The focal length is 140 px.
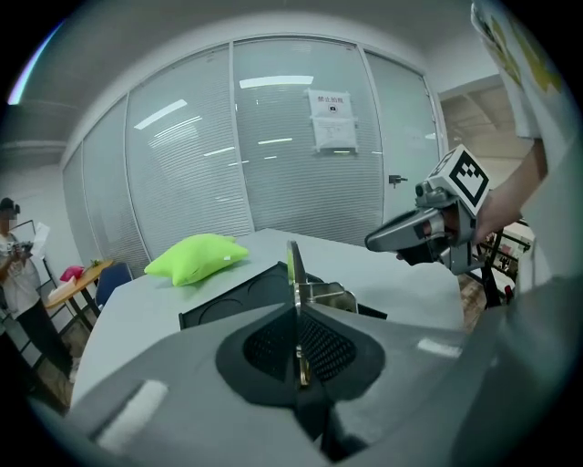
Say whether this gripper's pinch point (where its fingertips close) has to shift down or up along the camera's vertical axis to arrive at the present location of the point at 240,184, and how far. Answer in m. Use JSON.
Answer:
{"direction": "up", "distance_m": 0.387}

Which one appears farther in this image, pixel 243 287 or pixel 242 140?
pixel 242 140

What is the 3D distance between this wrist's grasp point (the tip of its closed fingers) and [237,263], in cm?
47.0

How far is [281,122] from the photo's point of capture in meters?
0.764

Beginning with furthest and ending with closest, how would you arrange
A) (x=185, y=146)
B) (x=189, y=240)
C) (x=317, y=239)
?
(x=185, y=146) → (x=317, y=239) → (x=189, y=240)

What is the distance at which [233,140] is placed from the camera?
76.0 centimetres

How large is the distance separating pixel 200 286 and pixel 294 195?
768 millimetres

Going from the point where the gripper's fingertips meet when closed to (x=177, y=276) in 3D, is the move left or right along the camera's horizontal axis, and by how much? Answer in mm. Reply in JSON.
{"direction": "left", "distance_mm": 325}

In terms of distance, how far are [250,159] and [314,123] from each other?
50.1 centimetres

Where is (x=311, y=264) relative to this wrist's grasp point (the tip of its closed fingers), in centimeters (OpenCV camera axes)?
(5.4, 4.6, 33.8)

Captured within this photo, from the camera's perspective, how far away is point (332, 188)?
36.97 inches

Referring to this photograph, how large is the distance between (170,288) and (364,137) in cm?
141.6

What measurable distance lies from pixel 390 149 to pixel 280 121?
89.2cm

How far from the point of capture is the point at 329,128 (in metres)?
0.791

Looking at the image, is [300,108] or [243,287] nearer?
[243,287]

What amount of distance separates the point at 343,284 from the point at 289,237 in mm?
429

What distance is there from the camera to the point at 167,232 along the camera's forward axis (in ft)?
2.891

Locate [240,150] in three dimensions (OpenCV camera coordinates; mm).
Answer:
(-348, -560, 796)

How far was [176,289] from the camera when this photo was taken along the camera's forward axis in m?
0.369

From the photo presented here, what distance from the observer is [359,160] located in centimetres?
88.9

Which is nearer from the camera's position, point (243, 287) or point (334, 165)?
point (243, 287)

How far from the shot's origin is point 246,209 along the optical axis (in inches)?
35.89

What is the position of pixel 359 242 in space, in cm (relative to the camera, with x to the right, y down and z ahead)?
(56.1, 6.7, 110.1)

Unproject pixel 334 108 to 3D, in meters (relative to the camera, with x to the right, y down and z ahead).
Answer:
(0.290, -0.880, 0.743)

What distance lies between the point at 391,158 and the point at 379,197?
1.164ft

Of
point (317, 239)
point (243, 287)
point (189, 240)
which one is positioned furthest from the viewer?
point (317, 239)

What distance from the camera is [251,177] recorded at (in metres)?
0.862
